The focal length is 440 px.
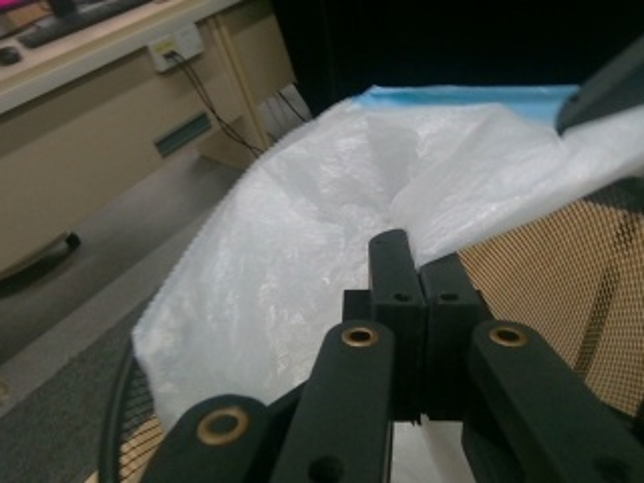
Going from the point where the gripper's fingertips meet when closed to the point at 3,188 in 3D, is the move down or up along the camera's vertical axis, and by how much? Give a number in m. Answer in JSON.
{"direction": "up", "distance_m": 0.146}

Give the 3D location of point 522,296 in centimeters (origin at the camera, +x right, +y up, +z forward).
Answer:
(21.8, -6.0, 45.7)

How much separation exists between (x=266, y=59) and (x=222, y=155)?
0.55 metres

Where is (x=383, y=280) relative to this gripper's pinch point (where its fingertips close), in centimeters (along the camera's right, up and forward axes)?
(-0.7, 0.0, -2.4)

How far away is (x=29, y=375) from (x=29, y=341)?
0.16 m

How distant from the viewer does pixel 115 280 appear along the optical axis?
1625 millimetres

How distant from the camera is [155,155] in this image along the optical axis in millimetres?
1478

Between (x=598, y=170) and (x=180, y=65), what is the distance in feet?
4.89

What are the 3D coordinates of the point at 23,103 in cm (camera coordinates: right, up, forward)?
(-75.3, 34.9, 117.3)

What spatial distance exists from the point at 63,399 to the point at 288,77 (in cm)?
132.1

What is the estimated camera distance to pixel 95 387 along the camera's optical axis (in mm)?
1295

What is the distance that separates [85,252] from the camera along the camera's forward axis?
5.897 ft

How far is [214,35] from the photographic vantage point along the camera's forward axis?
1.46 metres

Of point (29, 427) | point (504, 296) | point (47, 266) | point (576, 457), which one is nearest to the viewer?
point (576, 457)

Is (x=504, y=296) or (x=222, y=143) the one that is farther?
(x=222, y=143)

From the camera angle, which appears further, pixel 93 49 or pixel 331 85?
pixel 331 85

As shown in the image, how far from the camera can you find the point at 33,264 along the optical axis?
1822 mm

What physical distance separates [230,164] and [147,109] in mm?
631

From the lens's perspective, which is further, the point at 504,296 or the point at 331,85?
the point at 331,85

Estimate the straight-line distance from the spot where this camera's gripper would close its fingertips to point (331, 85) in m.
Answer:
1.45

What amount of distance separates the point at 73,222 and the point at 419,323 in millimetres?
1499

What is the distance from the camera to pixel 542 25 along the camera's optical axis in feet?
3.28

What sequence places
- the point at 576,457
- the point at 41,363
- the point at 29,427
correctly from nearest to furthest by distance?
the point at 576,457 → the point at 29,427 → the point at 41,363

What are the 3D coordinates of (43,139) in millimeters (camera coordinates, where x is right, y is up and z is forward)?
(-742, 272, 1234)

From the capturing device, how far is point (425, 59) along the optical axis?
1223mm

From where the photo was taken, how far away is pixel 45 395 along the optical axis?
1319 mm

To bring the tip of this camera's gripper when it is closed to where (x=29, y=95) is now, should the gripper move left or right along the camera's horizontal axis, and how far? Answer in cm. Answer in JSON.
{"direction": "left", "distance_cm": 74.6}
